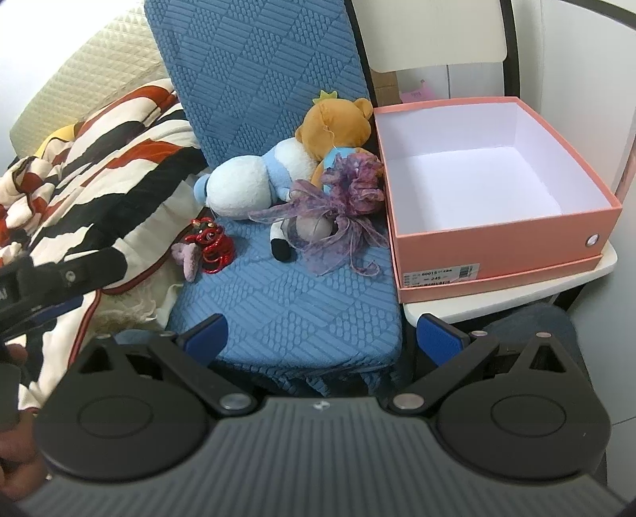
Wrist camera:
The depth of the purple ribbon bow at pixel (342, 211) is sixteen inches.
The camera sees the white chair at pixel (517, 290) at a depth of twelve inches.
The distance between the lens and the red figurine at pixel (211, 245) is eighteen inches.
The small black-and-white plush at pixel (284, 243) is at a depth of eighteen inches.
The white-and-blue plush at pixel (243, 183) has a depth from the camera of eighteen inches.
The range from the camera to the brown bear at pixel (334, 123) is sixteen inches.
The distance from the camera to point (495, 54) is sixteen inches.
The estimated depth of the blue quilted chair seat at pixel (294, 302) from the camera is sixteen inches.
